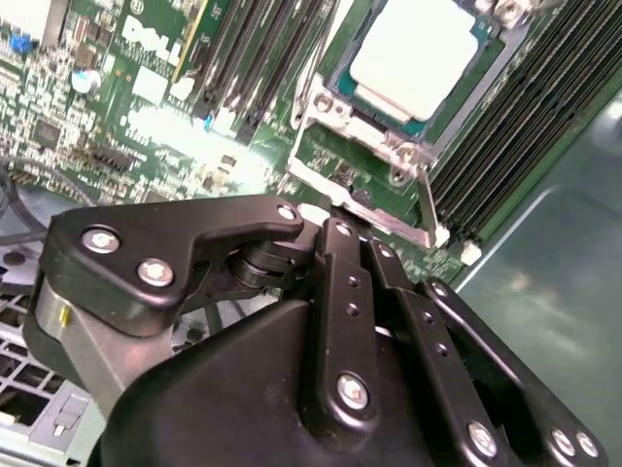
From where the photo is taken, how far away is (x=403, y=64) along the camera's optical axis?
0.534 ft

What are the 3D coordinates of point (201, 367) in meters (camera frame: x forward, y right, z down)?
(0.062, -0.018, 0.022)

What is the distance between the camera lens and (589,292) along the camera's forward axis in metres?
0.146

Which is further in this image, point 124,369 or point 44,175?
point 44,175

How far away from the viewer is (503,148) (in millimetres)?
186

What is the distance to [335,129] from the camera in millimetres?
180

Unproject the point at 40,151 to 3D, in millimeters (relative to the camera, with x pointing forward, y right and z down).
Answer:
(187, -132, -39)

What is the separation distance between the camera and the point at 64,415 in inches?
6.88

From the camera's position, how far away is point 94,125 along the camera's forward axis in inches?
7.17

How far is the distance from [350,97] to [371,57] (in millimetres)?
18

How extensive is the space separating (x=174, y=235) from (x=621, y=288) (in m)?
0.151

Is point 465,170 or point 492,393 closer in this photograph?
point 492,393

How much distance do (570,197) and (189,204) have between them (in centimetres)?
16.9

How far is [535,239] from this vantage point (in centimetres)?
18.1

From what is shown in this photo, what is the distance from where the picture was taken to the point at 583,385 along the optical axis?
13.2 cm

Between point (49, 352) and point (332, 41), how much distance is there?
15.0 cm

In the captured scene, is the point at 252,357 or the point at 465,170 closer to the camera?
the point at 252,357

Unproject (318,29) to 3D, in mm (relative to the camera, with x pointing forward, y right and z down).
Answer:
(162, 4, -85)

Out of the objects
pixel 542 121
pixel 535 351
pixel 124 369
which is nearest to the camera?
pixel 124 369

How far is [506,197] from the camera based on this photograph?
0.640ft

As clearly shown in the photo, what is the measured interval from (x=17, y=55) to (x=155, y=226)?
0.150 metres

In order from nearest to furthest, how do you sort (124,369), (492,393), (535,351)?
(124,369) < (492,393) < (535,351)

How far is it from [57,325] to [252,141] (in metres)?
0.130
